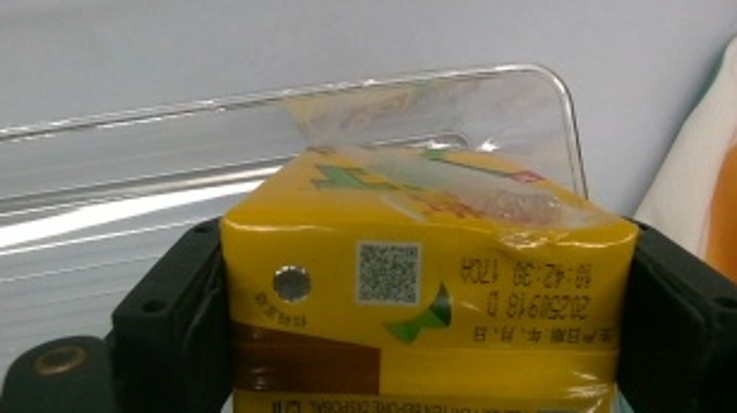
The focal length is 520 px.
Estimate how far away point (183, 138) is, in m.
0.19
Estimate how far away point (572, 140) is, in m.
0.21
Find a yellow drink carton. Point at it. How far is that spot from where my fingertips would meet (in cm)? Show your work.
Where the fingertips would meet: pixel (409, 248), depth ≈ 11.4 cm
Yellow drink carton: pixel (426, 270), depth ≈ 7.2 cm
Forward = object depth - fingertip depth = 7.2 - 11.4 = -4.2 cm
Right of the fingertips ≈ -0.1 cm
Down from the fingertips ≈ 0.0 cm
Straight-line distance = √(forward² + right² + down²) = √((-4.2)² + (-0.1)² + 0.0²) = 4.2 cm
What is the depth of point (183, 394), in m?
0.07
